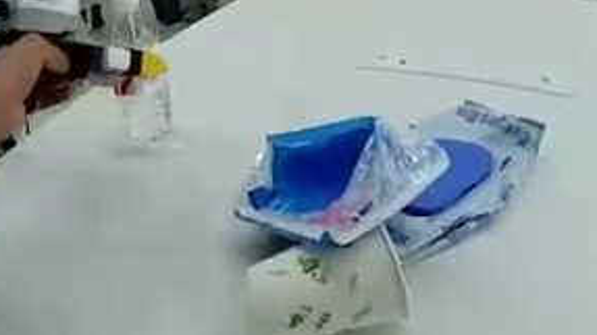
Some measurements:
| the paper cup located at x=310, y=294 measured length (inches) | 3.4 |
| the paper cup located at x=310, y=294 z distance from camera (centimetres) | 23.0 |
